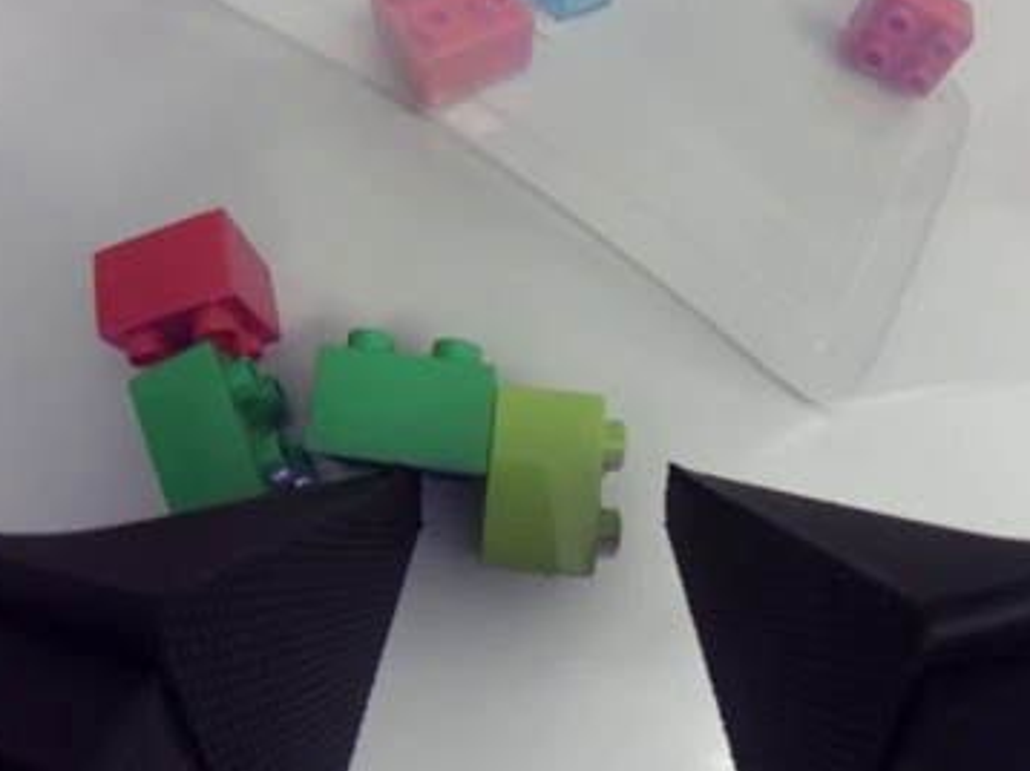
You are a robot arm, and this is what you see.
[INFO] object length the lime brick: 31 mm
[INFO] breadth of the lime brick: 19 mm
